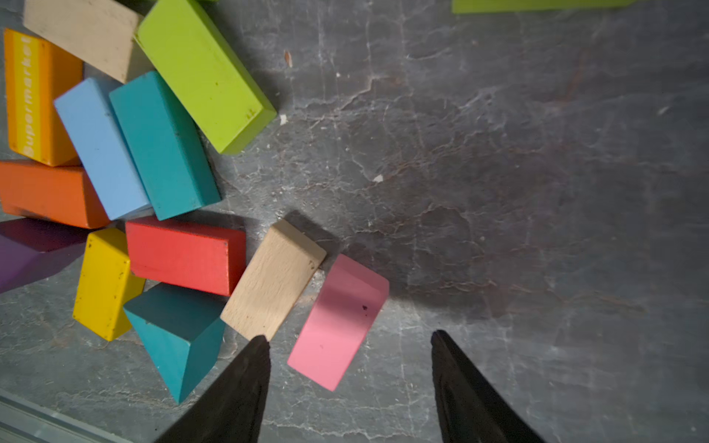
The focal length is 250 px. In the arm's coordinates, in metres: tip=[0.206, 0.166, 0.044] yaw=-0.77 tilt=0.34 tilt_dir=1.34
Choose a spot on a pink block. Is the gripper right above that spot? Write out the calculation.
Pink block: at (353, 296)
Spot straight below the gripper: (358, 323)
Offset right in the picture ~ -0.003 m
Offset up in the picture ~ 0.013 m
Picture right, in the arm's axes = (cos(yaw), sin(yaw)) = (cos(-0.77), sin(-0.77)) = (0.718, -0.696)
Picture up, in the arm's axes = (-sin(yaw), cos(yaw)) = (0.696, 0.718)
Move = offset right * picture right + offset up * picture up = -0.003 * (0.718, -0.696) + 0.013 * (0.696, 0.718) = (0.007, 0.011) m
Goal = tip + move = (0.206, 0.166) + (0.007, 0.011) = (0.213, 0.177) m
Length of the move = sqrt(0.007**2 + 0.011**2) = 0.013 m
Lined up (within 0.02 m)? 0.013 < 0.02, so yes
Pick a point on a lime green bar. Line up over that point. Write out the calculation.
Lime green bar: at (183, 43)
Spot straight below the gripper: (358, 323)
Offset right in the picture ~ -0.076 m
Offset up in the picture ~ 0.114 m
Picture right, in the arm's axes = (cos(yaw), sin(yaw)) = (cos(-0.77), sin(-0.77)) = (0.718, -0.696)
Picture up, in the arm's axes = (-sin(yaw), cos(yaw)) = (0.696, 0.718)
Move = offset right * picture right + offset up * picture up = -0.076 * (0.718, -0.696) + 0.114 * (0.696, 0.718) = (0.025, 0.135) m
Goal = tip + move = (0.206, 0.166) + (0.025, 0.135) = (0.231, 0.301) m
Length of the move = sqrt(0.025**2 + 0.135**2) = 0.137 m
Already lined up (within 0.02 m)? 0.137 >= 0.02, so no
